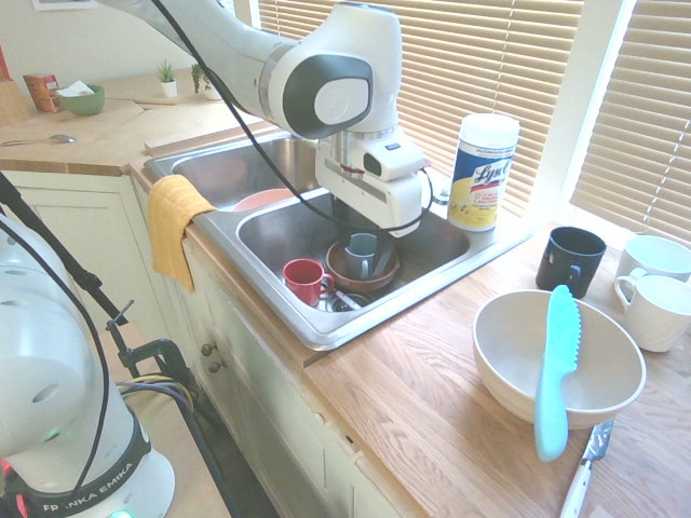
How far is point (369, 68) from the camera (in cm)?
44.2
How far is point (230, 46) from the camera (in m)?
0.464
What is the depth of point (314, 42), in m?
0.424
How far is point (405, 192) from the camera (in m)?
0.512
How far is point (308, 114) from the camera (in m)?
0.426
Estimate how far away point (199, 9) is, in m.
0.420
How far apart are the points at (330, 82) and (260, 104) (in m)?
0.089
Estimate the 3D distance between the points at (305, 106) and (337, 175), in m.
0.197
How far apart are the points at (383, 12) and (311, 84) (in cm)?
11.8
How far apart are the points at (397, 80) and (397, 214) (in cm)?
15.4
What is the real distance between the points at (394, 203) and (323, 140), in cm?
16.6
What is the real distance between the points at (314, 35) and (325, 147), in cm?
19.0
